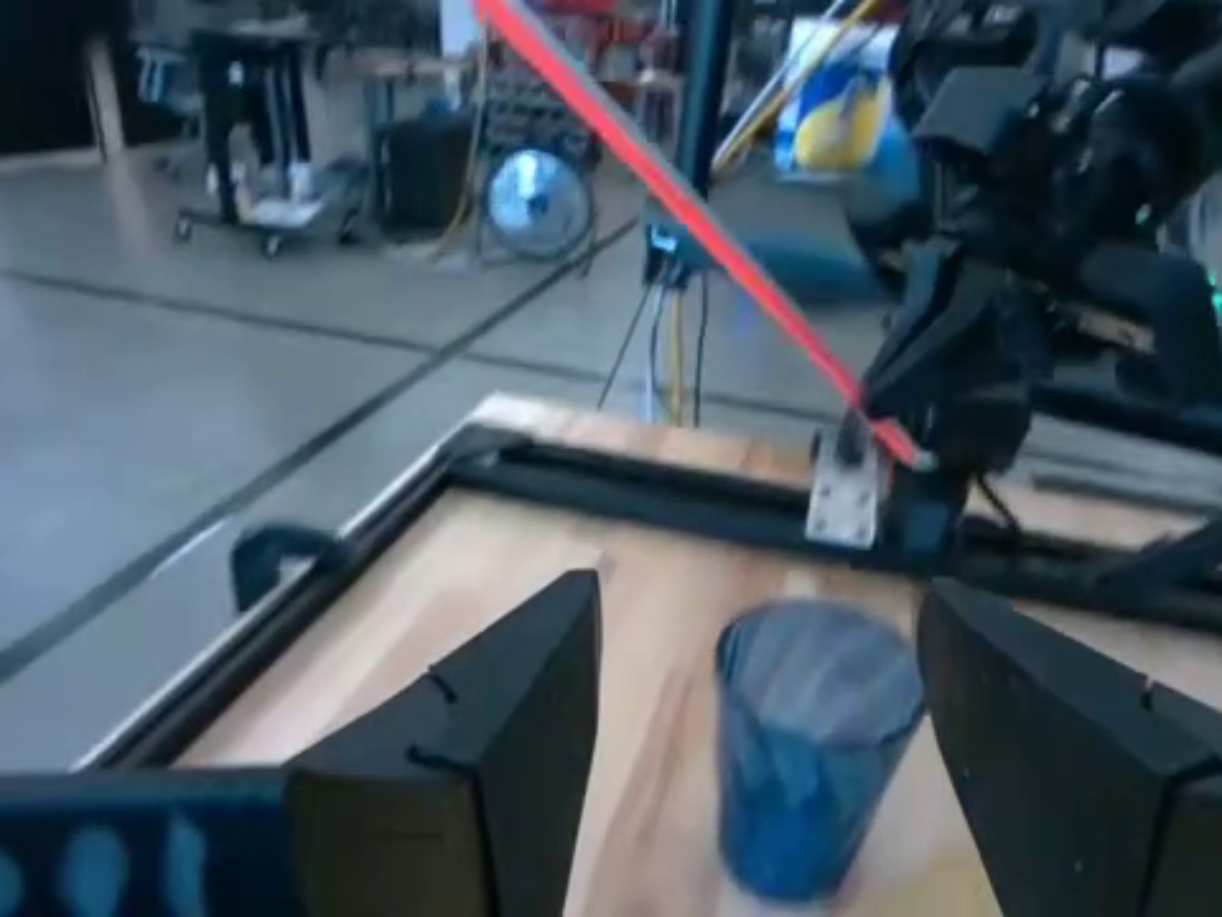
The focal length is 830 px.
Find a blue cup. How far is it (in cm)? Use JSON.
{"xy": [815, 663], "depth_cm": 38.3}
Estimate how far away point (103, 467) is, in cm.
229.8
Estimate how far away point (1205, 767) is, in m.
0.060
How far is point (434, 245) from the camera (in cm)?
433.4
